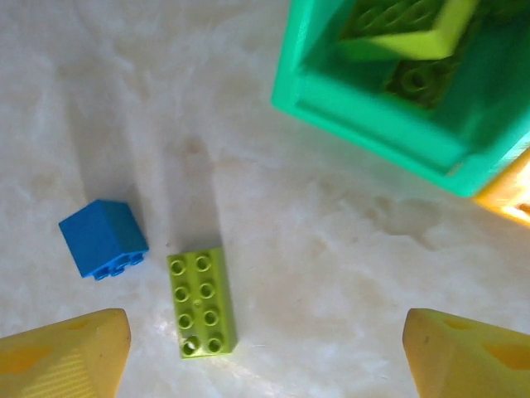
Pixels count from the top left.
Find a blue brick and give the pixel. Don't guess: give None if it isn't shown. Answer: (103,239)
Would you mind estimating how wide the yellow-green brick located at (203,303) is, in cm? Roughly is fine. Leave out the unit. Don't guess: give None if it isn't shown. Answer: 3
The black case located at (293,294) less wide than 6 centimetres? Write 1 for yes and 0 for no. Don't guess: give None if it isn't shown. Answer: None
